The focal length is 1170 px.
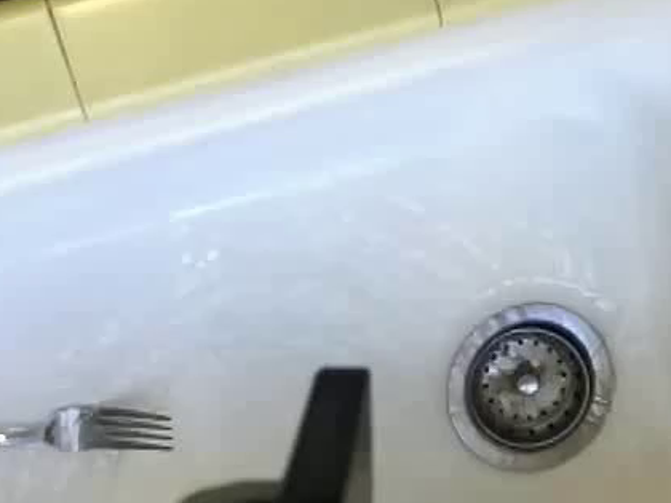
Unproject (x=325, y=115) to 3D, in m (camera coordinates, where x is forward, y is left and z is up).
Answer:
(0.687, 0.005, 0.079)

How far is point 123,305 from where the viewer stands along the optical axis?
27.46 inches

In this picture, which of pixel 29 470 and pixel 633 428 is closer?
pixel 29 470

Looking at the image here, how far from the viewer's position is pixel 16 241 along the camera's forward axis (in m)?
0.682

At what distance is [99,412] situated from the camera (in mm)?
706

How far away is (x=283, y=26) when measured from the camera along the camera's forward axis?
0.506 metres

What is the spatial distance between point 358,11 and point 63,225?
25.5 cm

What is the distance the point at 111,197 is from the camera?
68.3 centimetres

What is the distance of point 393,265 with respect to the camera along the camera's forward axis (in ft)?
2.348

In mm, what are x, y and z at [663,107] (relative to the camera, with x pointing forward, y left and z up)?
(679, -194, 85)

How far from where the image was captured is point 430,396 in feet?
2.407

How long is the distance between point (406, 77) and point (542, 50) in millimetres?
73

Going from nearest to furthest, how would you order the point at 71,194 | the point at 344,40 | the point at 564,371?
1. the point at 344,40
2. the point at 71,194
3. the point at 564,371

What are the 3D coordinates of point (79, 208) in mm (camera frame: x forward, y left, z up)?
(682, 143, 24)

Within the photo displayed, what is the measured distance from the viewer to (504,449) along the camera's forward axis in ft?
2.446

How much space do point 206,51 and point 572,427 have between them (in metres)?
0.378

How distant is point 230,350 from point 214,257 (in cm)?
5.7

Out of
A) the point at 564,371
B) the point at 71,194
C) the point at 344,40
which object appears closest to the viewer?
the point at 344,40

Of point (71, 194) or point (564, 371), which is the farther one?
point (564, 371)

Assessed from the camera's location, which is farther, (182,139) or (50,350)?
(50,350)

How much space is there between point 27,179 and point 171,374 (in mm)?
221

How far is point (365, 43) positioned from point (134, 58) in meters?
0.096

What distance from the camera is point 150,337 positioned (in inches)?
27.67
